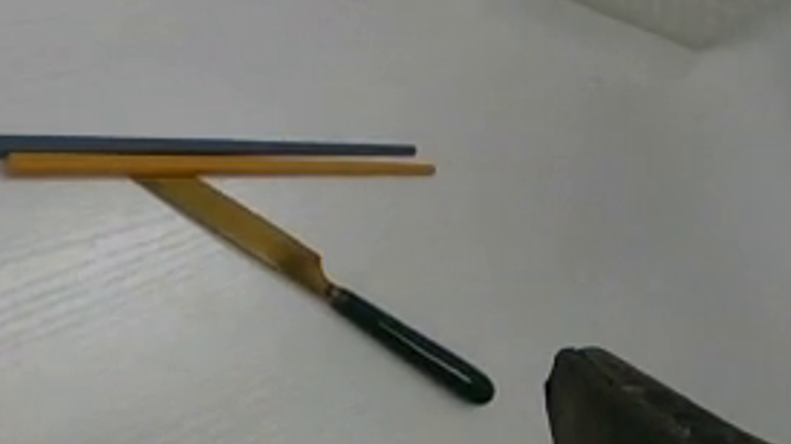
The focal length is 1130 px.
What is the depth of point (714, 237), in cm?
57.3
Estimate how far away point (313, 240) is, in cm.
45.9
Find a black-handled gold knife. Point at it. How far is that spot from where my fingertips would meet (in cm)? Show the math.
Where the fingertips would meet: pixel (241, 364), depth: about 14.9 cm
Black-handled gold knife: pixel (203, 203), depth: about 43.7 cm
Forward = object depth - fingertip depth = 43.7 - 14.9 = 28.8 cm
Right of the fingertips: about -2.6 cm
Down from the fingertips: about -3.1 cm
Total distance = sqrt(forward^2 + right^2 + down^2) = sqrt(28.8^2 + (-2.6)^2 + (-3.1)^2) = 29.1 cm
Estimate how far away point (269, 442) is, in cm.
42.8
